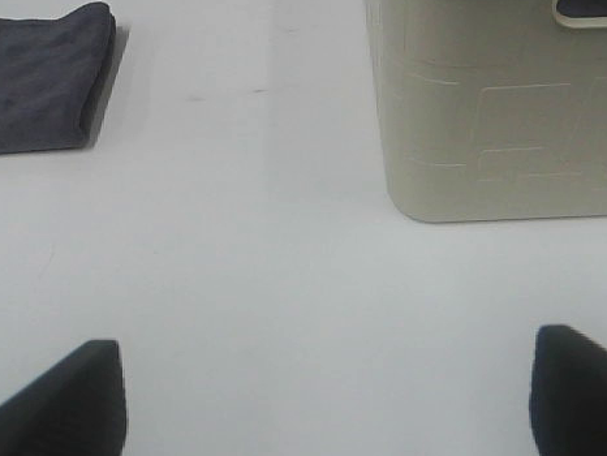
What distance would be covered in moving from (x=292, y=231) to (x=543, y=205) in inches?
6.64

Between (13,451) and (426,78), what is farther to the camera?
(426,78)

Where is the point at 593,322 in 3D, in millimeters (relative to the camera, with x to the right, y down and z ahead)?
(175, 57, 394)

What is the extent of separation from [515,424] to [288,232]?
0.615 feet

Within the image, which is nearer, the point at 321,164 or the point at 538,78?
the point at 538,78

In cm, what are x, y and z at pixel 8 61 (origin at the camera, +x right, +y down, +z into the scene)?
(-24.8, -14.0, 55.7)

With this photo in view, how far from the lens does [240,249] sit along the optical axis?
0.44 m

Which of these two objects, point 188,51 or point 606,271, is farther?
point 188,51

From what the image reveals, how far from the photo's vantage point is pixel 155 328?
1.345 feet

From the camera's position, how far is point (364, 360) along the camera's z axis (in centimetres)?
38.8

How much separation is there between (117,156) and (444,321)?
276 millimetres

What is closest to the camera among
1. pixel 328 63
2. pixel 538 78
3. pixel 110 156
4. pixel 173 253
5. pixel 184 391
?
pixel 538 78

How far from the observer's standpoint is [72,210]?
1.559 ft

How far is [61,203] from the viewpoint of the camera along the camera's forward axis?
1.572 ft

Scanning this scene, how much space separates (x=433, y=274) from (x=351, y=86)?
0.20m

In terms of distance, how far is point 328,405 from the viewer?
0.37m

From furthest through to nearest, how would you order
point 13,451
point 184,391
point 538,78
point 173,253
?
point 173,253 → point 184,391 → point 538,78 → point 13,451

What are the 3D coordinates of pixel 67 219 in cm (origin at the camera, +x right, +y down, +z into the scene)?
(-16.8, -0.6, 47.0)

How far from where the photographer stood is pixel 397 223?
44.9 centimetres

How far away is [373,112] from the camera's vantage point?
20.44 inches

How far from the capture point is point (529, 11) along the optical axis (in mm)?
296

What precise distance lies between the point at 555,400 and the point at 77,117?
1.519ft

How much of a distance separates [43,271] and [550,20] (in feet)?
1.13
